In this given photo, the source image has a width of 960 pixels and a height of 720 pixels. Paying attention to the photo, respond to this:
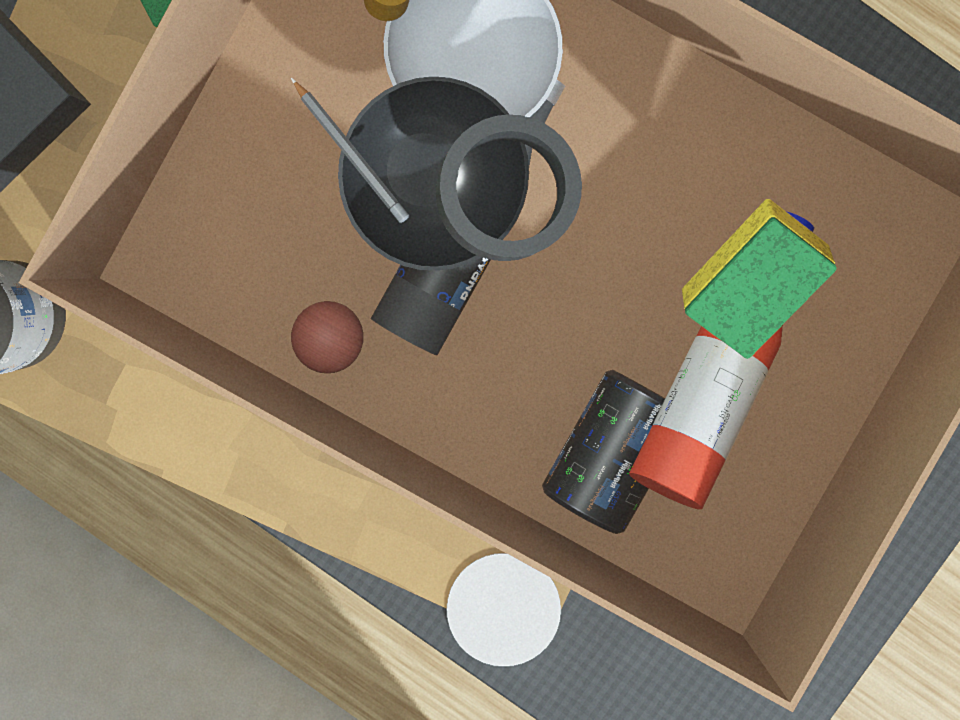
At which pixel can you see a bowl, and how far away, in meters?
[411,165], 1.293 meters

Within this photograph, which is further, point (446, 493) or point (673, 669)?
point (673, 669)

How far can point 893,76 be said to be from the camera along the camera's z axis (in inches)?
54.28

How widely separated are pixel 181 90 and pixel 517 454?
38.7 centimetres

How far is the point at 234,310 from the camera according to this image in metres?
1.38

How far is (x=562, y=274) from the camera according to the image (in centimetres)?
138.2

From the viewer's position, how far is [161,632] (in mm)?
2025

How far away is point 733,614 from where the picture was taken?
1.40m

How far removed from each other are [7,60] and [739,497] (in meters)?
0.66

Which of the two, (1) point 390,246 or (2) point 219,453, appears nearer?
(1) point 390,246

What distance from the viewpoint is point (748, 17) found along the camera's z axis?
1166mm

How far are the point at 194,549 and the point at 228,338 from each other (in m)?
0.88

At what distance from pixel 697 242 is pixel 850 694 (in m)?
1.03

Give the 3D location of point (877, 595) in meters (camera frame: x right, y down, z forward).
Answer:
(0.322, 0.190, 1.401)

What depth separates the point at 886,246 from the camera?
1.38 metres

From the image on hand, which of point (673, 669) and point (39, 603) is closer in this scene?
point (673, 669)

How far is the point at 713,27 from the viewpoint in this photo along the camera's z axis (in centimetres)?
125.9

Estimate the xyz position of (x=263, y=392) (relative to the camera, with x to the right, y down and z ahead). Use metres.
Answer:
(-0.157, 0.024, 1.256)

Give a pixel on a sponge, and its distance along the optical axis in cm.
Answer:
[758,279], 121.3 cm
